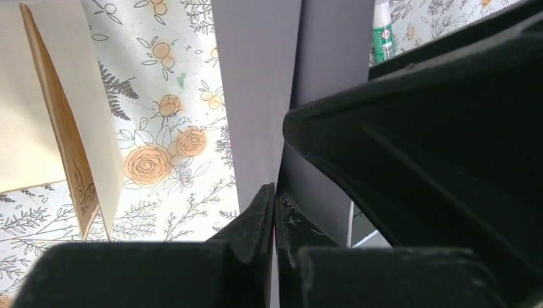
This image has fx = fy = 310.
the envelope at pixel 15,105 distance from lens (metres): 0.211
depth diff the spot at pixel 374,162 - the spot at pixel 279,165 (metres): -0.050
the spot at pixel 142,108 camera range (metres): 0.249
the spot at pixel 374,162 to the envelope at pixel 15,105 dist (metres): 0.241
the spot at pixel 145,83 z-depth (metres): 0.242
